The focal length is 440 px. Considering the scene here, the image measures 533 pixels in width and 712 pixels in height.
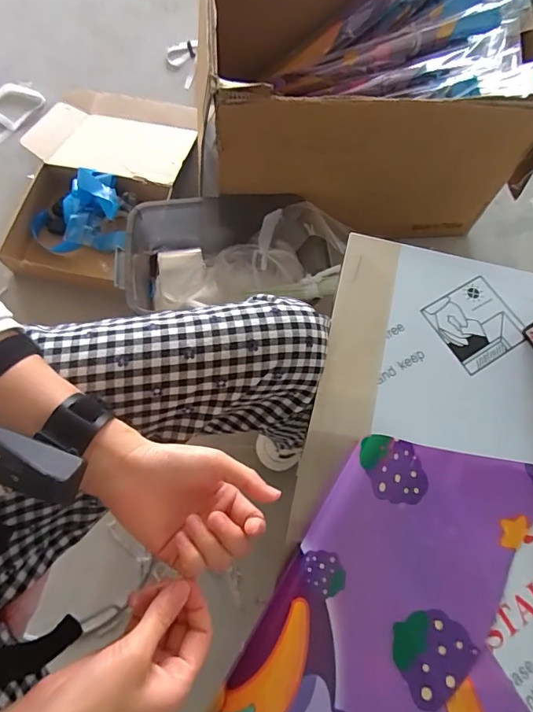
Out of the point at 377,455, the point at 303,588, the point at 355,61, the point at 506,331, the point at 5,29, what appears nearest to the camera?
the point at 303,588

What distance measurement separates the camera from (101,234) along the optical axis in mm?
1015

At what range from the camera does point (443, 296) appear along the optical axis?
51.1cm

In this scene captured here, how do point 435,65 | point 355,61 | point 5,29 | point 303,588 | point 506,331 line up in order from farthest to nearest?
1. point 5,29
2. point 355,61
3. point 435,65
4. point 506,331
5. point 303,588

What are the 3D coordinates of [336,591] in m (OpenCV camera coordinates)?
(0.060, 0.199, 0.387)

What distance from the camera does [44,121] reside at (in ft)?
3.62

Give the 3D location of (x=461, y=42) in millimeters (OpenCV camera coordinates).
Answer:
(366, -588, 795)

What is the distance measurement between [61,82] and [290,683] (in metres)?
1.47

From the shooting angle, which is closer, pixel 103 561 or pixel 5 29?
pixel 103 561

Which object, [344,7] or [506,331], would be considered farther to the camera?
[344,7]

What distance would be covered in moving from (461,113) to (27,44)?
1251mm

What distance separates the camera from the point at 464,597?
16.26 inches

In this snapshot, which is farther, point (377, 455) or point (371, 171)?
point (371, 171)

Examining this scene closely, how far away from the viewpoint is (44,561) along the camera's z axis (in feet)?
1.43

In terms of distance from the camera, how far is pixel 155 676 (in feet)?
0.97

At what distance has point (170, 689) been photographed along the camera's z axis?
0.29 metres

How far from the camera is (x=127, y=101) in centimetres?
118.8

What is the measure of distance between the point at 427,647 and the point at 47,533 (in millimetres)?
363

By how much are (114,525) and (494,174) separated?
1.01 meters

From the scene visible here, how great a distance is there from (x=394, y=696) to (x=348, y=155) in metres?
0.77

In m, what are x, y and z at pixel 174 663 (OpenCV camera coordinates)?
(-0.062, 0.208, 0.311)

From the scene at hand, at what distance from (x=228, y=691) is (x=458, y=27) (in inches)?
41.43

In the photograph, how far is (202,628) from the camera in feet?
1.09
